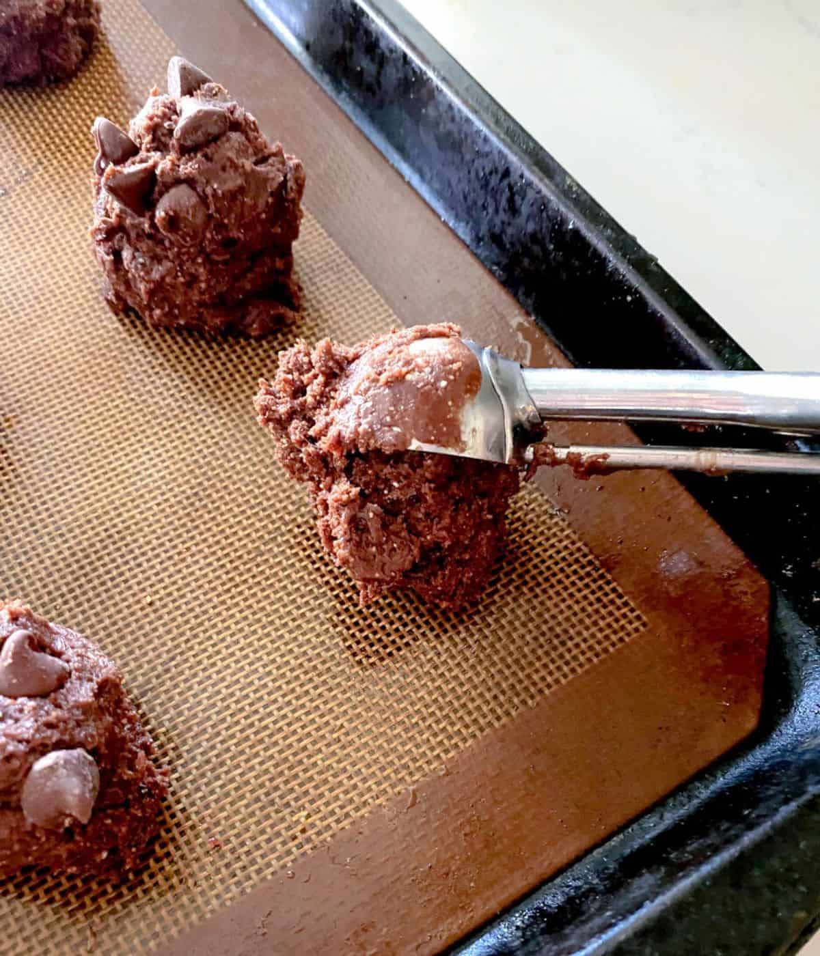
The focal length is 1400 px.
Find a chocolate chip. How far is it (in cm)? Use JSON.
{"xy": [60, 790], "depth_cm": 20.2}
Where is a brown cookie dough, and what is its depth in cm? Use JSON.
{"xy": [197, 212], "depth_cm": 24.9}
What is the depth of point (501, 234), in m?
0.275
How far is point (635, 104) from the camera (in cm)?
33.9
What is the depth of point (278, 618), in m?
0.241
